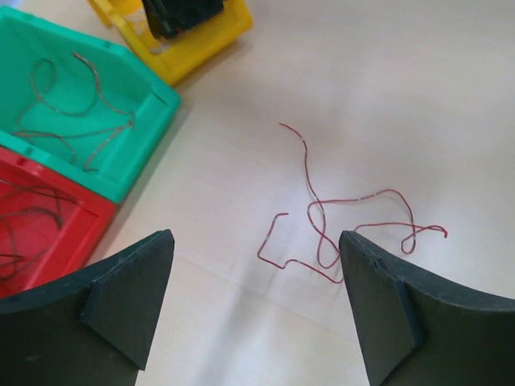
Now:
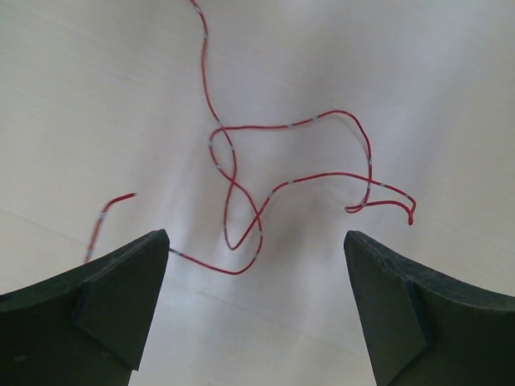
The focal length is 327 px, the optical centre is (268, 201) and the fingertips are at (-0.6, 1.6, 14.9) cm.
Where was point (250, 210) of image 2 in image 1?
[334, 254]
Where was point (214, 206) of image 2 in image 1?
[310, 252]
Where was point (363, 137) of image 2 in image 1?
[406, 206]
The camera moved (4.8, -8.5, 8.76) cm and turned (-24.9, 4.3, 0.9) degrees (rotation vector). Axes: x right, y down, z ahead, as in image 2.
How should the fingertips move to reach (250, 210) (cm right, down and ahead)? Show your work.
In image 1: (334, 254)
Lens distortion: small
Without the rotation = (334, 254) rotated by (24.9, -4.3, -0.9) degrees = (309, 108)
Disparity in y = 108 - 210 = -102 px
Pixels from centre = 108 - 201 = -93 px
Depth = (focal length · move down - pixels from centre · move ahead) / disparity = (327 · (-8.5) - (-93) · 8.76) / (-102) = (-2779.5 - (-814.68)) / (-102) = -1964.82 / (-102) = 19.3 cm
Right of the camera = (x - centre x) · depth / focal length = (250 - 268) · 19.3 / 327 = -1.1 cm
Down from the camera = (y - centre y) · depth / focal length = (210 - 201) · 19.3 / 327 = 0.5 cm
Offset = (right, down, depth) - fingertips = (-1.1, 0.5, 19.3) - (-0.6, 1.6, 14.9) = (-0.5, -1.1, 4.4) cm
Between the fingers? no
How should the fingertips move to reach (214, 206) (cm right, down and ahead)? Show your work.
In image 1: (310, 252)
Lens distortion: small
Without the rotation = (310, 252) rotated by (24.9, -4.3, -0.9) degrees = (285, 107)
Disparity in y = 107 - 206 = -99 px
Pixels from centre = 107 - 201 = -94 px
Depth = (focal length · move down - pixels from centre · move ahead) / disparity = (327 · (-8.5) - (-94) · 8.76) / (-99) = (-2779.5 - (-823.44)) / (-99) = -1956.06 / (-99) = 19.8 cm
Right of the camera = (x - centre x) · depth / focal length = (214 - 268) · 19.8 / 327 = -3.3 cm
Down from the camera = (y - centre y) · depth / focal length = (206 - 201) · 19.8 / 327 = 0.3 cm
Offset = (right, down, depth) - fingertips = (-3.3, 0.3, 19.8) - (-0.6, 1.6, 14.9) = (-2.7, -1.3, 4.9) cm
Between the fingers? no
